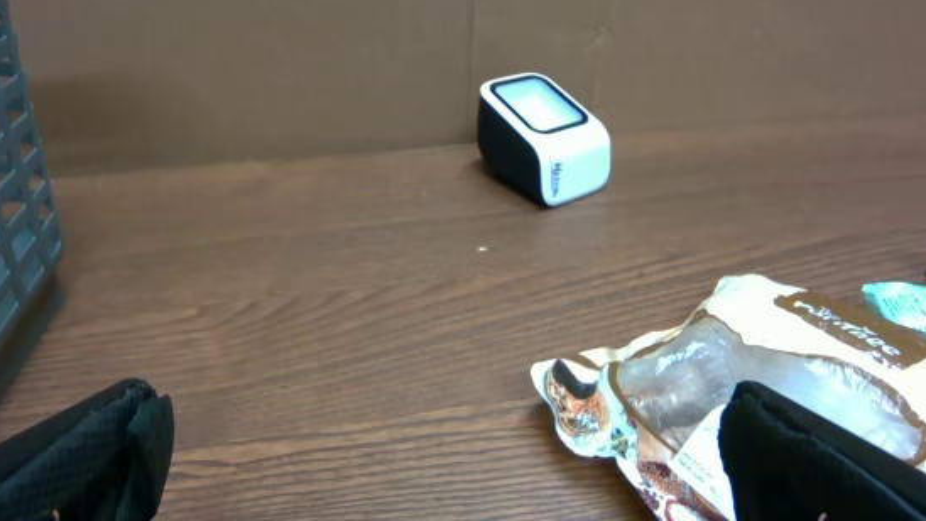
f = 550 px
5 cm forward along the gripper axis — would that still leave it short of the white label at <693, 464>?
Yes.
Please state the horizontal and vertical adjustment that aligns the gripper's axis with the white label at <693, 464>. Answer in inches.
4.7 in right and 5.2 in down.
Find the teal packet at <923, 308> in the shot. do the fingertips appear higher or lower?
Lower.
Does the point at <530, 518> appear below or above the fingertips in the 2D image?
Below.
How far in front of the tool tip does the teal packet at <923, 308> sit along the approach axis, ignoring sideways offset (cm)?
20.1 cm.
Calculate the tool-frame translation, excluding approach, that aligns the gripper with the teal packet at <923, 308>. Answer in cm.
29.9 cm right and 12.1 cm down.
